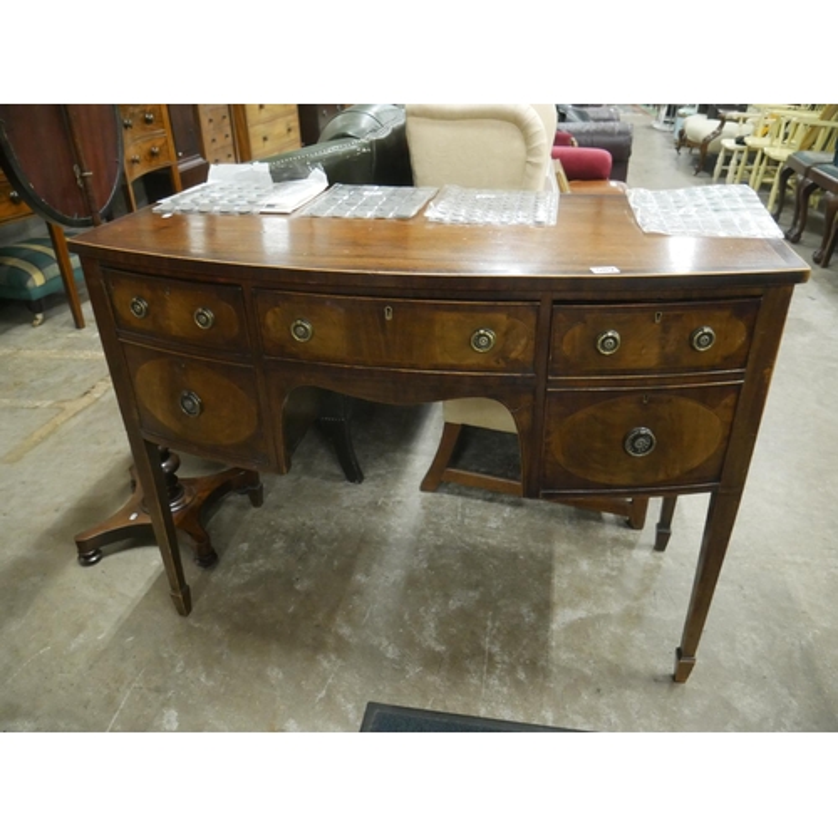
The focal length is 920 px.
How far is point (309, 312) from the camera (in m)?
1.513
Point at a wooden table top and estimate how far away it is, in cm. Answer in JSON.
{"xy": [448, 250], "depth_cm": 153.9}
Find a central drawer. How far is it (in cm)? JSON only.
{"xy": [398, 332], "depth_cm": 150.0}
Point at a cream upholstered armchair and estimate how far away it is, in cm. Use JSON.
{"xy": [486, 168], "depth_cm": 222.1}
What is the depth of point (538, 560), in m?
2.185
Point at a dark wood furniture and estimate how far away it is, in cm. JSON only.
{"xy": [453, 341], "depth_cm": 149.4}
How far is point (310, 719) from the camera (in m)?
1.779
